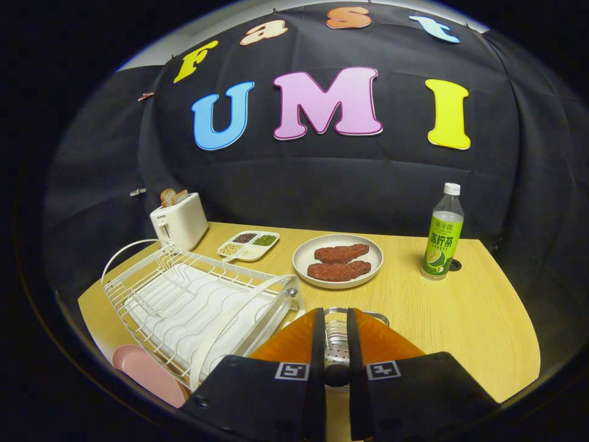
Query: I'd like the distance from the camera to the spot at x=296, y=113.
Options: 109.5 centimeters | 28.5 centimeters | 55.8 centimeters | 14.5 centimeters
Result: 55.8 centimeters
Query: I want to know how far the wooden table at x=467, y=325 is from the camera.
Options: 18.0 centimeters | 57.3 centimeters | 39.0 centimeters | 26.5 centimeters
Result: 18.0 centimeters
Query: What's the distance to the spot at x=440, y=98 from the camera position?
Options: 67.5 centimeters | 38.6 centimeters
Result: 38.6 centimeters
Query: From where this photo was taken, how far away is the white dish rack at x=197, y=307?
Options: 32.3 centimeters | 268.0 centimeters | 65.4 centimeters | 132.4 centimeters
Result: 32.3 centimeters
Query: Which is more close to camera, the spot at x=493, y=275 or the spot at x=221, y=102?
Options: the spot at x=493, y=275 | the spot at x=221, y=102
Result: the spot at x=493, y=275
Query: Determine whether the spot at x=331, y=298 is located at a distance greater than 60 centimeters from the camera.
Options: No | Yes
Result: No
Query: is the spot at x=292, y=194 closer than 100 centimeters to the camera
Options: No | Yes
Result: Yes
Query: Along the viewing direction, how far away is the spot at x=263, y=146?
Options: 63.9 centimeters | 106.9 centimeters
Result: 63.9 centimeters
